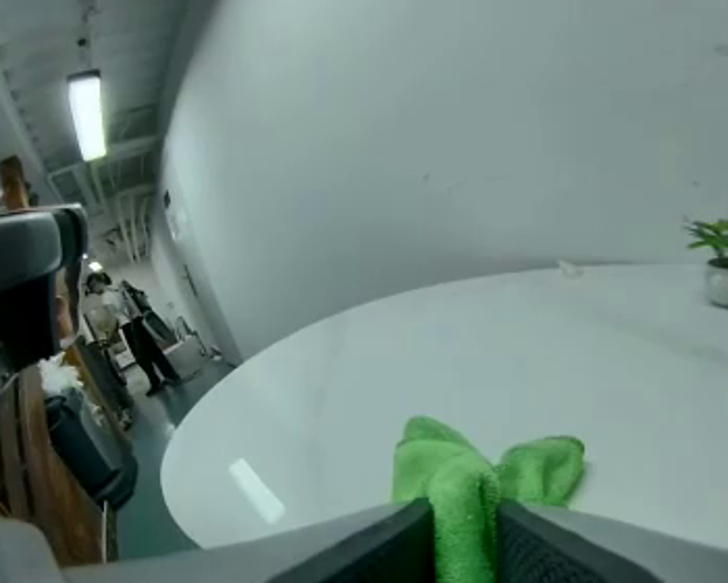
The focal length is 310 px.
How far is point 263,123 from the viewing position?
1188 mm

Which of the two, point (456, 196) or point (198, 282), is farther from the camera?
point (198, 282)

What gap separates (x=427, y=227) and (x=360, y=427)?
56.7 centimetres

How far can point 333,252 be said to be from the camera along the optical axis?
1.080m

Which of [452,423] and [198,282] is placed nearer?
[452,423]

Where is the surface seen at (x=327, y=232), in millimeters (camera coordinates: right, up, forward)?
(-121, 194, 1070)

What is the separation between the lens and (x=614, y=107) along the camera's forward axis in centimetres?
34.8

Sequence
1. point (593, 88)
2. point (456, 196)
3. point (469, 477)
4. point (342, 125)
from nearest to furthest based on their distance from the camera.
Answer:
point (469, 477)
point (593, 88)
point (456, 196)
point (342, 125)

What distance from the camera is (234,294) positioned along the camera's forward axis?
227.6cm

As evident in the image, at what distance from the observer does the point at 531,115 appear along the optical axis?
460 mm

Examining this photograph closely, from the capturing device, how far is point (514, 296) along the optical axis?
41.1 centimetres

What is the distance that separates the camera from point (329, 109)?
866mm

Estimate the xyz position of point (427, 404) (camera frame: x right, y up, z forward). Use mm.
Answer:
(49, -92, 241)

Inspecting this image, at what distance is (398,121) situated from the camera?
0.695 metres

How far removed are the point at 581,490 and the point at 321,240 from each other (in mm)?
1074

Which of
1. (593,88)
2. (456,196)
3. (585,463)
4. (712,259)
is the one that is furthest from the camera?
(456,196)

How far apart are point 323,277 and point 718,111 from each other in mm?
1154

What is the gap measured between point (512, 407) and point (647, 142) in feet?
1.485

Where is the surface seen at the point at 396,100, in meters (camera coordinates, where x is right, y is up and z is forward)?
(0.051, 0.431, 0.680)

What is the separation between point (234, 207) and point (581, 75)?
1647 millimetres

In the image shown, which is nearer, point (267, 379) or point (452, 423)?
point (452, 423)

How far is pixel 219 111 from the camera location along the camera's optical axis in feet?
4.938

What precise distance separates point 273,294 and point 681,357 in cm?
166.2
